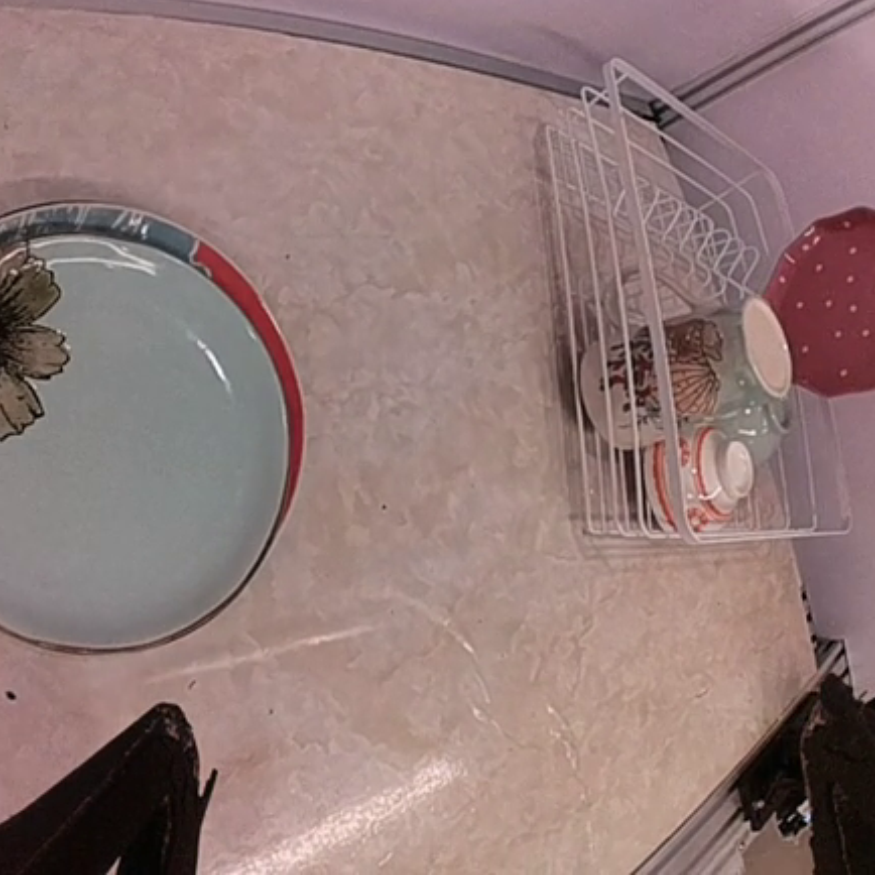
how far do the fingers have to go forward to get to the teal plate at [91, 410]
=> 8.0 inches
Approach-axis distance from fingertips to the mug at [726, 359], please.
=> 14.1 inches
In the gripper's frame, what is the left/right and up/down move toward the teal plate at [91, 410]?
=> Left by 7.4 inches, down by 2.1 inches
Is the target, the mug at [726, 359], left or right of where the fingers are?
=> Right
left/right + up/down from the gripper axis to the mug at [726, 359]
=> Right by 6.3 inches, down by 3.7 inches
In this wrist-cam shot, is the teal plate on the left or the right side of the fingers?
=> Left
